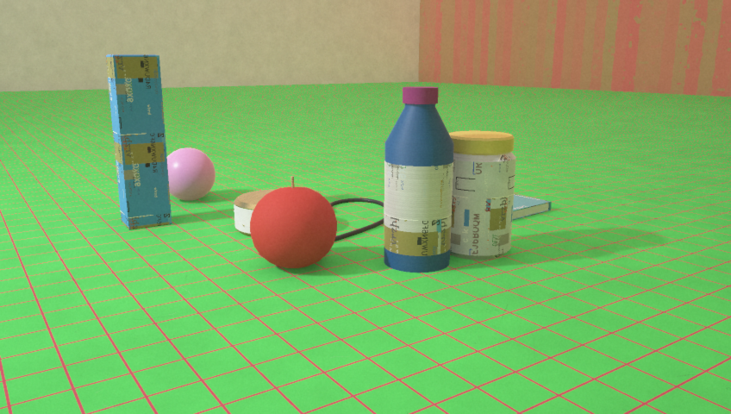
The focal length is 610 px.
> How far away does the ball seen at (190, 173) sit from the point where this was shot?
75.1 cm.
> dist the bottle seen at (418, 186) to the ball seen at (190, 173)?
35.8 cm.
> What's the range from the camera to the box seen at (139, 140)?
63.7 cm.
